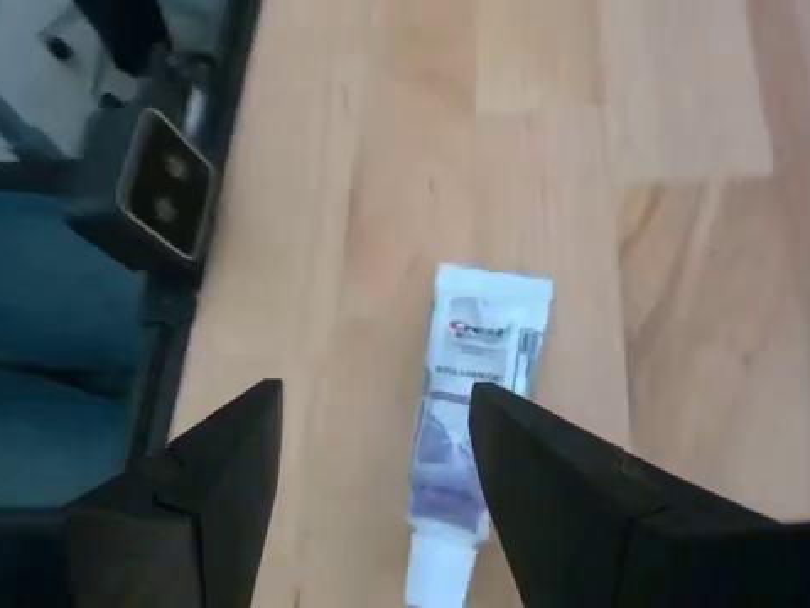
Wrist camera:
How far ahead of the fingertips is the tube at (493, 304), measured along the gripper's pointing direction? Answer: 6.7 centimetres or so.
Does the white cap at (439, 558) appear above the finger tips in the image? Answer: Nope.
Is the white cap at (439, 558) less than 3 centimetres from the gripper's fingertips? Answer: nope
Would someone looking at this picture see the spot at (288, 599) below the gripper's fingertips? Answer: Yep.
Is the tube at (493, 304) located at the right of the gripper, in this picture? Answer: yep
